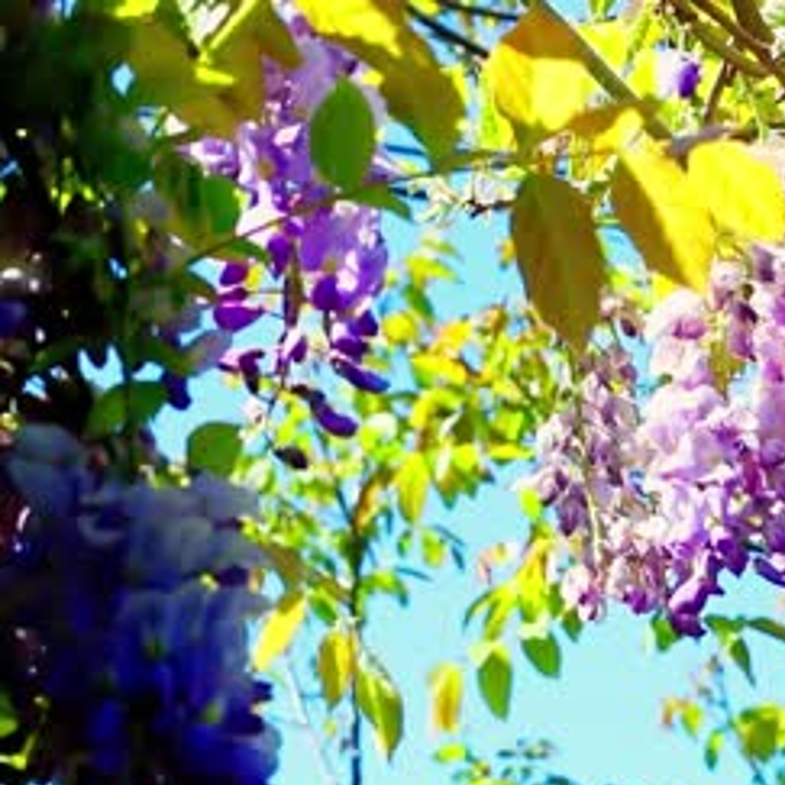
Prompt: will need to grip the yellow-green leaf at column 560, row 256, how wide is it
Roughly is fine. Use a full sentence.
Response: The real width of the yellow-green leaf at column 560, row 256 is roughly 1 inch.

Prompt: Figure out the length of the yellow-green leaf at column 560, row 256. Roughly is fine. Use a full sentence.
Response: The overall length of the yellow-green leaf at column 560, row 256 works out to 2 inches.

Prompt: Please tell me the depth of the yellow-green leaf at column 560, row 256 as seen from the camera. Roughly is fine. Use a full sentence.
Response: The distance between the lens and the yellow-green leaf at column 560, row 256 is 46 inches.

